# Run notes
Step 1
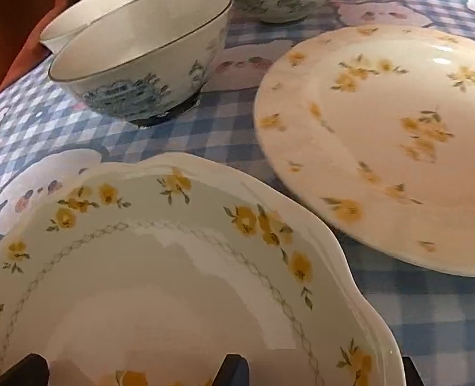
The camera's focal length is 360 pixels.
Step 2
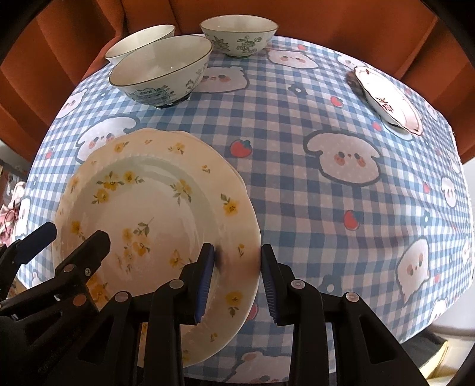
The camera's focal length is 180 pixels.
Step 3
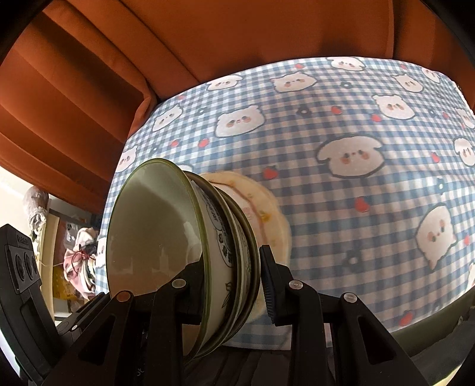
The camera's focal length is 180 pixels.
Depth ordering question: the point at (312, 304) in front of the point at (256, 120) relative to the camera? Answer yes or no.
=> Yes.
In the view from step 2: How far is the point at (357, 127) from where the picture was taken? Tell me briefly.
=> It's about 8.1 inches away.
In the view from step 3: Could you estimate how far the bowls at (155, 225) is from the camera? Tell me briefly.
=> The camera is 5.6 inches from the bowls at (155, 225).
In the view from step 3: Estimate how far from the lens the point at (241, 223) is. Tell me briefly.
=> Its depth is about 4.1 inches.
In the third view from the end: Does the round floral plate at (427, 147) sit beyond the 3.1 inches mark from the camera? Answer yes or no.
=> Yes.
